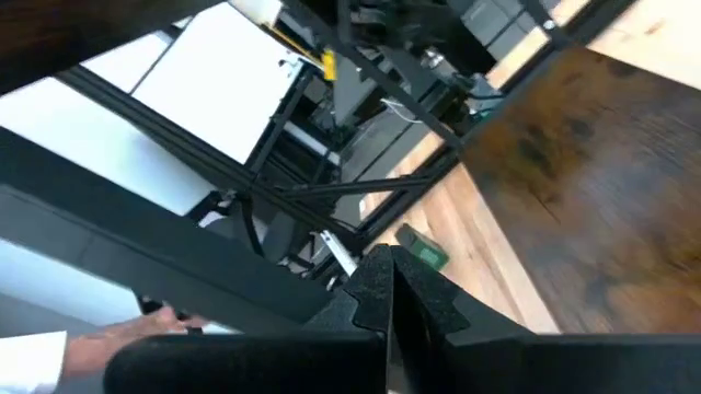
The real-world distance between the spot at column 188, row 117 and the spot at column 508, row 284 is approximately 2.65 metres.
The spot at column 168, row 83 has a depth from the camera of 2.52 metres.
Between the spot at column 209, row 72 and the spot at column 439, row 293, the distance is 2.98 metres.
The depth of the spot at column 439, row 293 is 0.07 metres.
